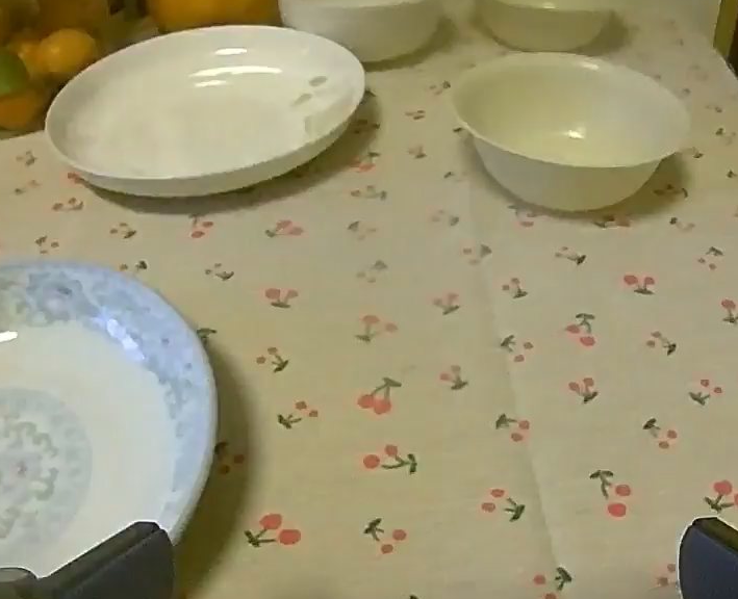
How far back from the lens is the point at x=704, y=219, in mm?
approx. 359 mm
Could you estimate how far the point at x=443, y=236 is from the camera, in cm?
approx. 35.3 cm
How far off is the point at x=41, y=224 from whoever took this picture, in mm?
approx. 370 mm
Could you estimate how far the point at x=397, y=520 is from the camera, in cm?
approx. 24.4 cm
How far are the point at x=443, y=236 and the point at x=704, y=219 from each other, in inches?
approx. 5.2 in
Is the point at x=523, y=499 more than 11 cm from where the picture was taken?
yep
